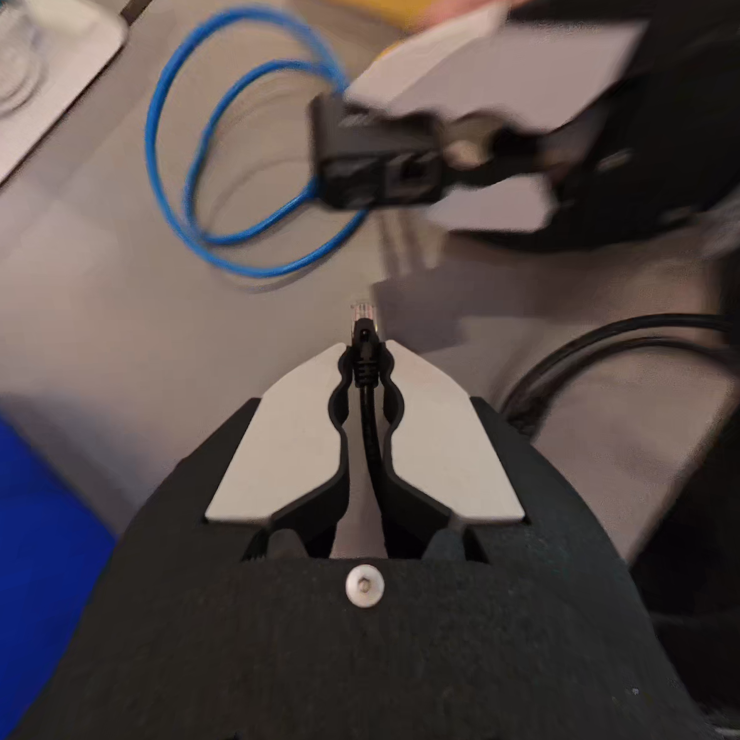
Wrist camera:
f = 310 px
The range from the camera to the grey table at pixel (80, 320) is 10.1 inches.
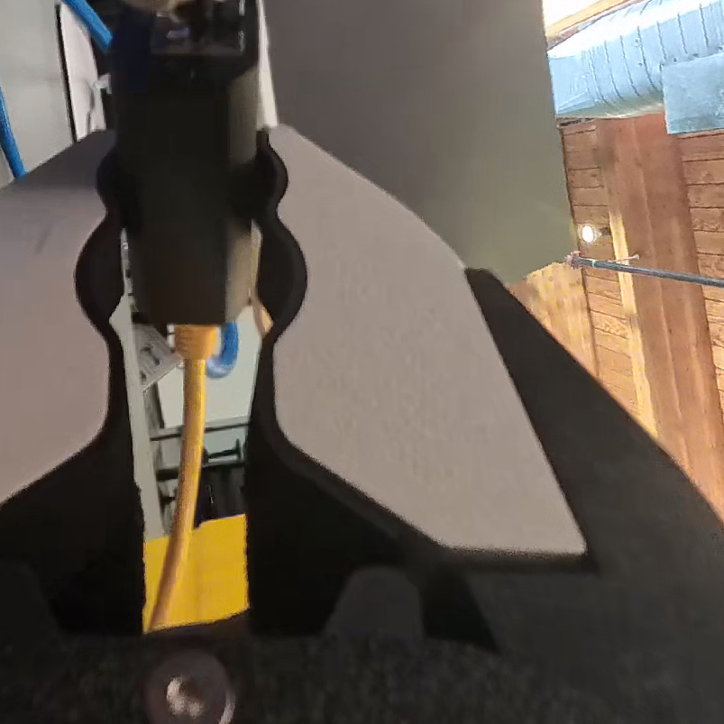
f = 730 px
The range from the camera to the surface at (452, 108) is 23.7 inches.
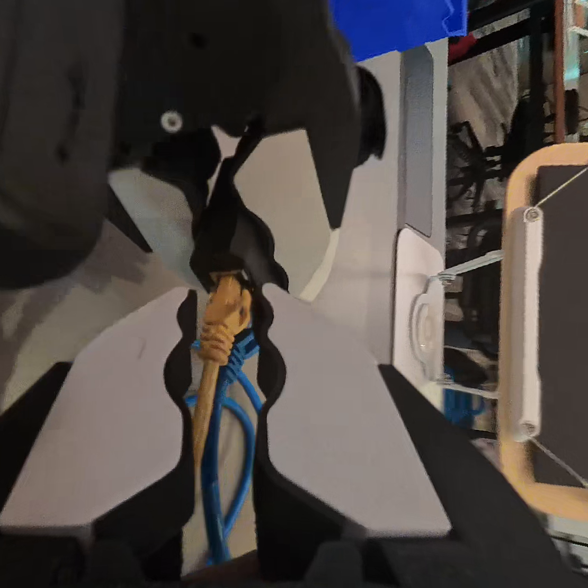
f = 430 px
The range from the camera to the surface at (551, 136) is 93.3 inches.
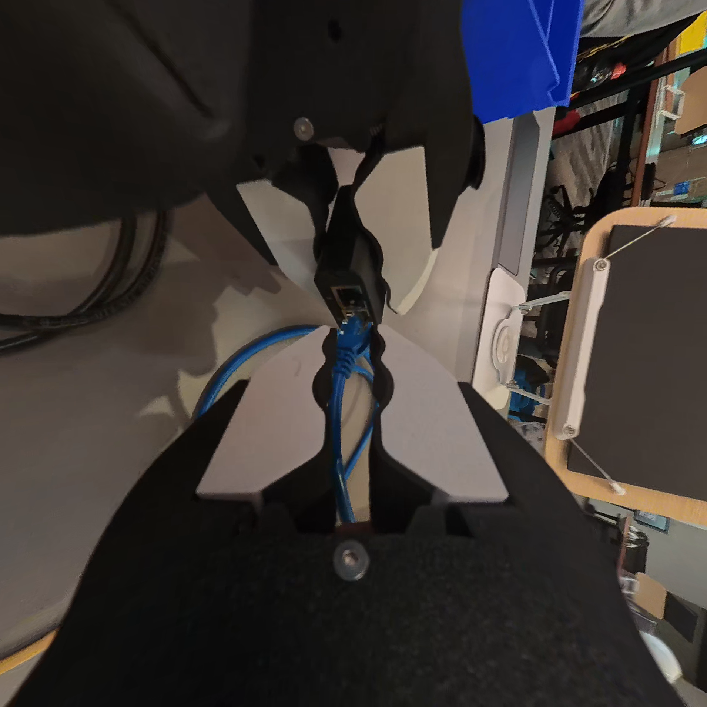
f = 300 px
The range from the camera to the blue plug at pixel (352, 334) is 5.4 inches.
